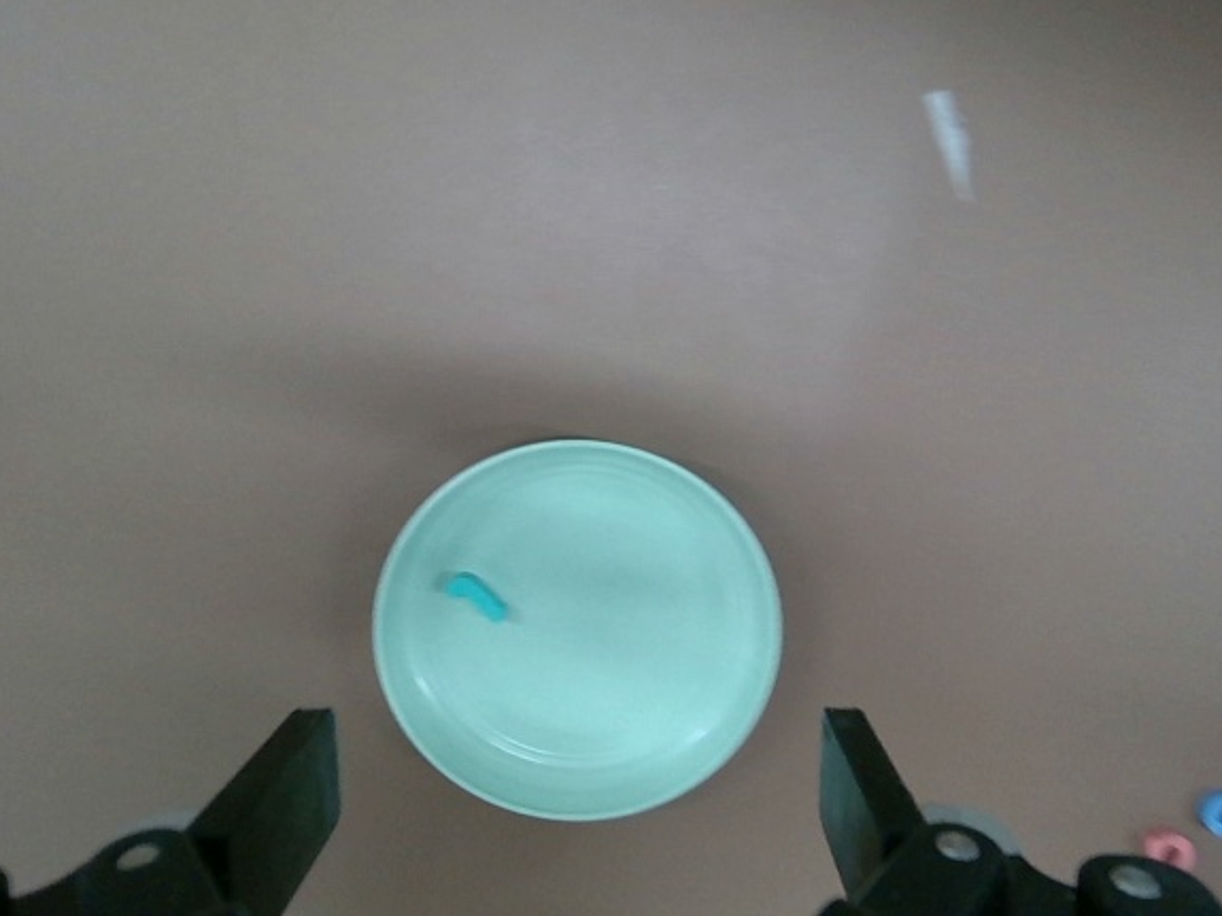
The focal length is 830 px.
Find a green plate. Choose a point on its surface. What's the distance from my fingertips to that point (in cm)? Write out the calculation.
Where the fingertips would meet: pixel (581, 726), depth ≈ 16.4 cm
Green plate: pixel (576, 619), depth ≈ 42.2 cm
Forward = object depth - fingertip depth = 42.2 - 16.4 = 25.8 cm
Right of the fingertips ≈ -1.9 cm
Down from the fingertips ≈ 4.2 cm
Total distance = √(forward² + right² + down²) = √(25.8² + (-1.9)² + 4.2²) = 26.2 cm
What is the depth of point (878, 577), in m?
0.430
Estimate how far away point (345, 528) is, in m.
0.415
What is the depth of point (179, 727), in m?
0.428
